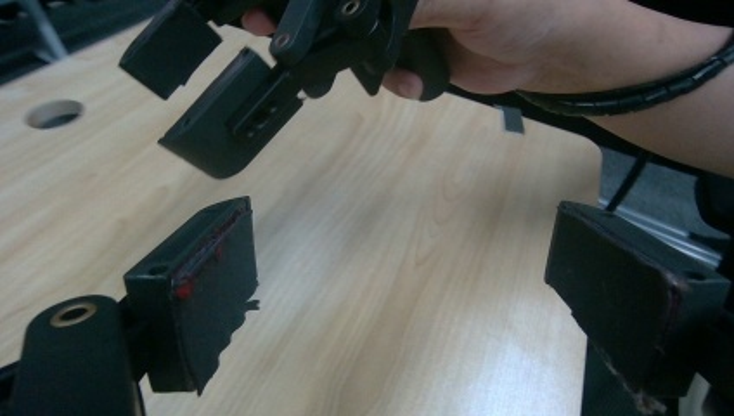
nearer to lens (the surface at (168, 368) / the surface at (405, 191)): The surface at (168, 368)
viewer distance to the surface at (596, 115): 8.6 inches
the surface at (125, 257) observed depth: 10.9 inches
nearer to lens (the surface at (144, 160) / the surface at (669, 200)): The surface at (144, 160)
